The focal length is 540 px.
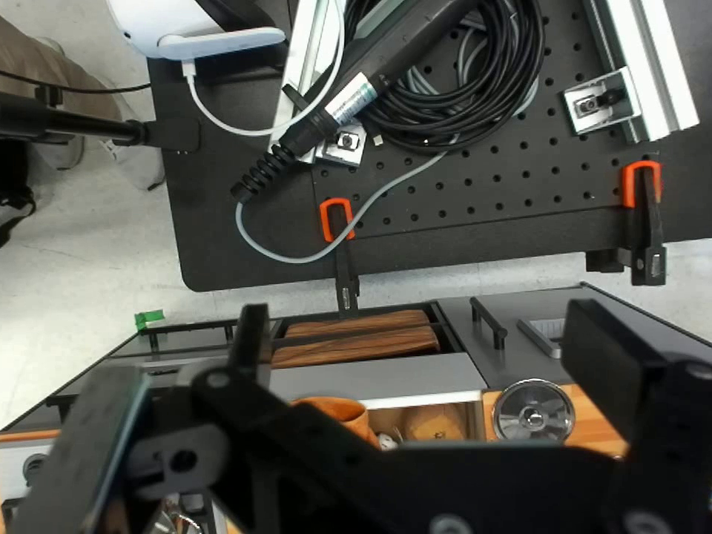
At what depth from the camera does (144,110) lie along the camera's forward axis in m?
1.23

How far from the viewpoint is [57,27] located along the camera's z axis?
47.87 inches

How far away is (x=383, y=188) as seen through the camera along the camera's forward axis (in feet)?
1.64

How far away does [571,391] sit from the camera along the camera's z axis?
656 mm

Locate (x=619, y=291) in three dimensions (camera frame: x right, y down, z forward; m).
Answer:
(0.571, 0.054, 1.206)

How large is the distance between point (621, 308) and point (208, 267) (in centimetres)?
74.0

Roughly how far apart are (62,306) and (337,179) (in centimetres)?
111.8

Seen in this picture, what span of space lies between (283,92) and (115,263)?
3.348 ft

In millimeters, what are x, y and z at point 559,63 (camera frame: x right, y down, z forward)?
(174, -175, 476)

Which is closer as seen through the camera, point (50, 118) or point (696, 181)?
point (50, 118)

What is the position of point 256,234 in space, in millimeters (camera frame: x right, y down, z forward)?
(-95, -31, 517)

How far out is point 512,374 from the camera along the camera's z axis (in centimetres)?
71.5

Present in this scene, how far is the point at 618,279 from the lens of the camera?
120.5cm

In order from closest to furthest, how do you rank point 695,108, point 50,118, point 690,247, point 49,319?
1. point 50,118
2. point 695,108
3. point 690,247
4. point 49,319

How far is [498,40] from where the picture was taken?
0.45 metres

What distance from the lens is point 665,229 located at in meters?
0.50

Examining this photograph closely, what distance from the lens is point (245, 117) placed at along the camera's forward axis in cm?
50.6

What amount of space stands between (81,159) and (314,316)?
673 mm

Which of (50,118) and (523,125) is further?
(523,125)

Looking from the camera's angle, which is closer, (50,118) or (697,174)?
(50,118)

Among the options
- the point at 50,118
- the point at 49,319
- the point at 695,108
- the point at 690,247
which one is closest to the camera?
the point at 50,118

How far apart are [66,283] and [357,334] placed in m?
0.78

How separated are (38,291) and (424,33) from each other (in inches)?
49.79
